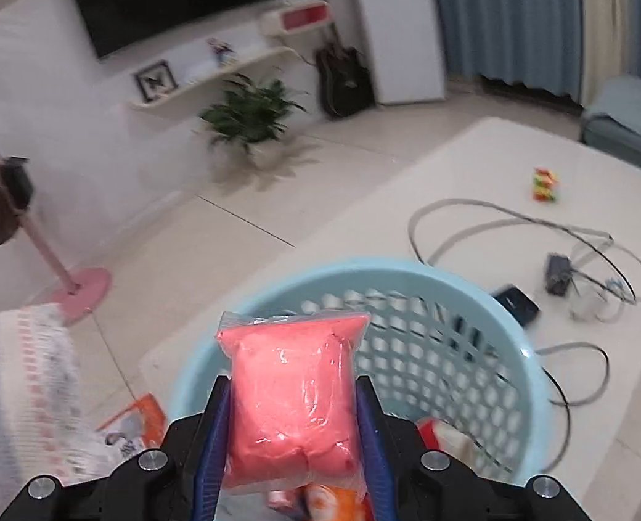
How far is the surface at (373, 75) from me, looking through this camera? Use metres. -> 2.27 m
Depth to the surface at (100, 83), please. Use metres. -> 1.43 m
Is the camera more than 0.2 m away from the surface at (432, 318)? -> yes
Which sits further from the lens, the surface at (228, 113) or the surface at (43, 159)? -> the surface at (228, 113)
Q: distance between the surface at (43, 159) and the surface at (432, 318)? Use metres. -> 1.80 m
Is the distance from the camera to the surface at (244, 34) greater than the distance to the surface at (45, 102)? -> yes
